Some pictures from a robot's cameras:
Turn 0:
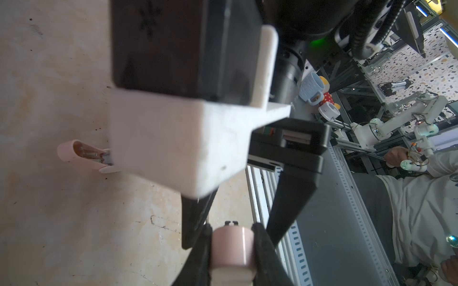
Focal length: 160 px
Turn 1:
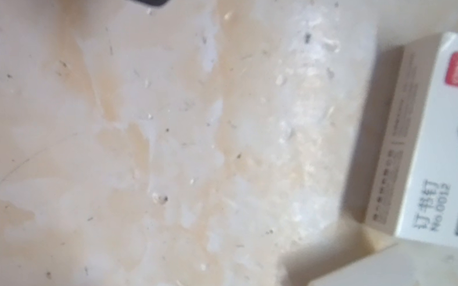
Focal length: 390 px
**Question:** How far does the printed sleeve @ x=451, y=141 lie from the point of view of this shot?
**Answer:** 13.4 centimetres

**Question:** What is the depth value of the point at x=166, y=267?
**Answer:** 12.8 centimetres

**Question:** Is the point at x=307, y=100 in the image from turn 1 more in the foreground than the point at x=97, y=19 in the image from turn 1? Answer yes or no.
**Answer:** no

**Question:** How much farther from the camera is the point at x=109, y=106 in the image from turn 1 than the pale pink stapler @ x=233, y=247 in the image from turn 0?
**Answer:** 4.8 centimetres

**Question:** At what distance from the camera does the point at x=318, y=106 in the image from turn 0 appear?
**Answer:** 79.2 centimetres

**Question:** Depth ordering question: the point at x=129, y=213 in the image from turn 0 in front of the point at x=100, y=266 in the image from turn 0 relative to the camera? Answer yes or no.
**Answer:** no

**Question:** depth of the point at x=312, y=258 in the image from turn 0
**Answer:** 39.2 centimetres

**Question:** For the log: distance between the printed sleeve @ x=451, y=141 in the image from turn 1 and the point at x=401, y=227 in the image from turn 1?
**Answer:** 2.6 centimetres

